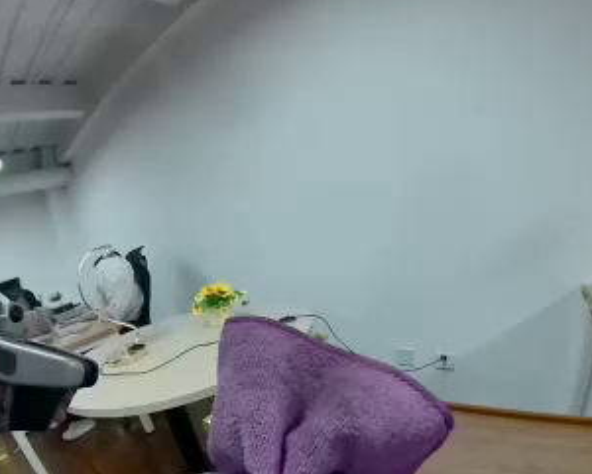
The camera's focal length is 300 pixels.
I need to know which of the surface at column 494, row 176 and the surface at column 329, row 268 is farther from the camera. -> The surface at column 329, row 268.
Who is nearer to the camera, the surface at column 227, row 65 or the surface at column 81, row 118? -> The surface at column 227, row 65.
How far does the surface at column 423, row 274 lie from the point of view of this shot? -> 4.0 feet.
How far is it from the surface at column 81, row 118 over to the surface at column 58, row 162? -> 3.0 feet.
